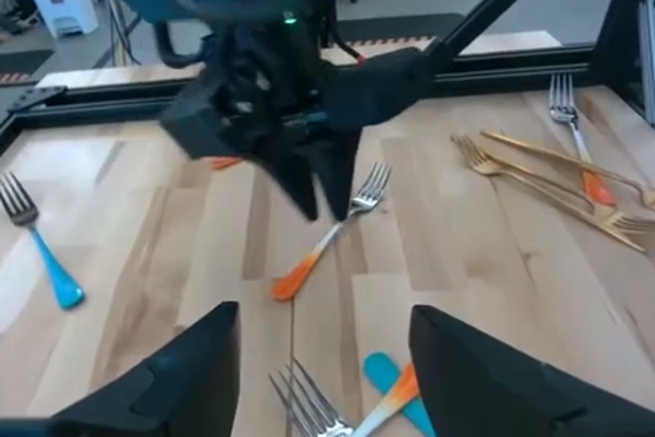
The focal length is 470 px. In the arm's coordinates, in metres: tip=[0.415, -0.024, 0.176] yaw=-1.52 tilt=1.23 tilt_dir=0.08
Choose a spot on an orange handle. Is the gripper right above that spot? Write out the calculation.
Orange handle: pixel (600, 194)
Where the gripper would land: below the picture
Gap right in the picture: about 0.250 m
Gap up in the picture: about 0.265 m
Picture right, in the arm's axes = (cos(yaw), sin(yaw)) = (cos(-1.52), sin(-1.52)) = (0.051, -0.999)
Picture up, in the arm's axes = (-sin(yaw), cos(yaw)) = (0.999, 0.051)
Move = gap right * picture right + gap up * picture up = 0.250 * (0.051, -0.999) + 0.265 * (0.999, 0.051) = (0.277, -0.236) m
Target = tip + move = (0.415, -0.024) + (0.277, -0.236) = (0.692, -0.260) m
Length of the move = sqrt(0.277^2 + (-0.236)^2) = 0.364 m
Lined up (within 0.02 m)? 0.364 >= 0.02, so no
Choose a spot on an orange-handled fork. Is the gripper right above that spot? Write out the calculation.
Orange-handled fork: pixel (369, 196)
Where the gripper would land: below the picture
Gap right in the picture: about 0.053 m
Gap up in the picture: about 0.290 m
Picture right, in the arm's axes = (cos(yaw), sin(yaw)) = (cos(-1.52), sin(-1.52)) = (0.051, -0.999)
Picture up, in the arm's axes = (-sin(yaw), cos(yaw)) = (0.999, 0.051)
Move = gap right * picture right + gap up * picture up = 0.053 * (0.051, -0.999) + 0.290 * (0.999, 0.051) = (0.292, -0.038) m
Target = tip + move = (0.415, -0.024) + (0.292, -0.038) = (0.707, -0.062) m
Length of the move = sqrt(0.292^2 + (-0.038)^2) = 0.294 m
Lined up (within 0.02 m)? 0.294 >= 0.02, so no
